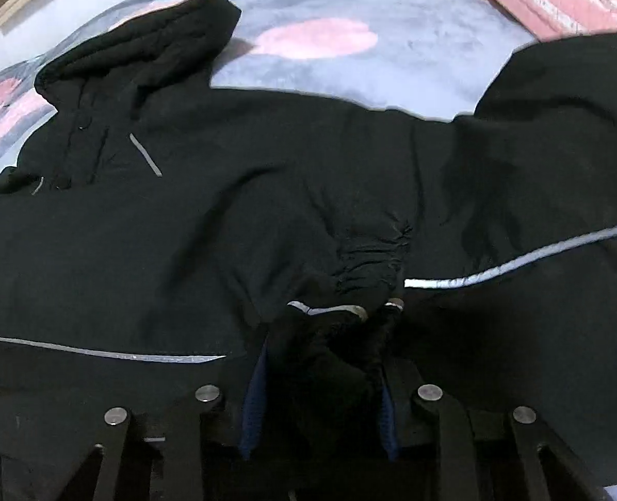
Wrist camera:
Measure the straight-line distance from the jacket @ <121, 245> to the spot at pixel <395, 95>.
239 millimetres

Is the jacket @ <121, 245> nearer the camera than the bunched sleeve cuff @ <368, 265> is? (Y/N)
N

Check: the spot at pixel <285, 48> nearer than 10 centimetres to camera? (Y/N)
N

